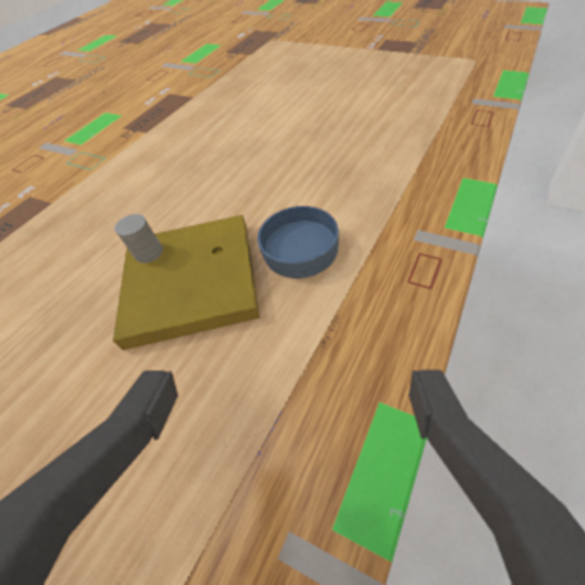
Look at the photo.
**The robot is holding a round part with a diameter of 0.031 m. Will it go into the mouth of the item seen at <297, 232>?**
yes

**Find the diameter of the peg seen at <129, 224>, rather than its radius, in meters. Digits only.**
0.020

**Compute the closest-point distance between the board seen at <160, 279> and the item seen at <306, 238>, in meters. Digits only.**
0.008

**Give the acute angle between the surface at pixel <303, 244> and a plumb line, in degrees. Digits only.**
90

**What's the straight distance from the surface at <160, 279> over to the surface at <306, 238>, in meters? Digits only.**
0.101

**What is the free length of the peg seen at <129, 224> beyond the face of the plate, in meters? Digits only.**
0.026

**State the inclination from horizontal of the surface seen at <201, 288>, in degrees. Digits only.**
0

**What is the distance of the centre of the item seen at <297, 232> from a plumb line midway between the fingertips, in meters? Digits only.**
0.129

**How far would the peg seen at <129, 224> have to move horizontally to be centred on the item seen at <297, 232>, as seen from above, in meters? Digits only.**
0.105

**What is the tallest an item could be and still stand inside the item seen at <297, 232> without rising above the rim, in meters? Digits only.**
0.013

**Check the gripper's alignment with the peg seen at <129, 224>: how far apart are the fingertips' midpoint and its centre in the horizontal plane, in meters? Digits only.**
0.169

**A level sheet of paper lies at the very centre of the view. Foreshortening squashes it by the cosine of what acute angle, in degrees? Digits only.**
38

